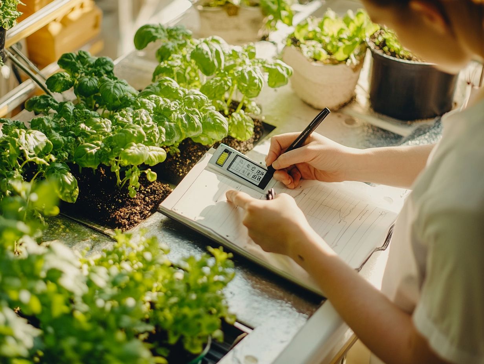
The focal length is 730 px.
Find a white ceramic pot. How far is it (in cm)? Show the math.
Location: (321, 80)
Edges: (282, 58), (354, 93)
Apparent span = sqrt((354 - 282)^2 + (93 - 58)^2) = 80 px
Physical span: about 15.2 cm
Depth = focal length * physical span / apparent span = 730 * 15.2 / 80 = 138.7 cm
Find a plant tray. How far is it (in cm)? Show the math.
Location: (124, 210)
Edges: (68, 217), (274, 128)
Apparent span = sqrt((274 - 68)^2 + (217 - 128)^2) = 224 px
Physical span: about 35.5 cm
Depth = focal length * physical span / apparent span = 730 * 35.5 / 224 = 115.7 cm
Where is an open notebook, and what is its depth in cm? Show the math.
Location: (319, 203)
Edges: (162, 203), (391, 228)
Apparent span = sqrt((391 - 162)^2 + (228 - 203)^2) = 230 px
Physical span: about 35.2 cm
Depth = focal length * physical span / apparent span = 730 * 35.2 / 230 = 111.7 cm
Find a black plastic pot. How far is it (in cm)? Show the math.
Location: (409, 88)
Edges: (371, 78), (453, 99)
Apparent span = sqrt((453 - 371)^2 + (99 - 78)^2) = 85 px
Physical span: about 15.9 cm
Depth = focal length * physical span / apparent span = 730 * 15.9 / 85 = 136.6 cm
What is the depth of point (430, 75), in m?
1.34
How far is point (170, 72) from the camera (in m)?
1.28
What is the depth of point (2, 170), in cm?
105.6
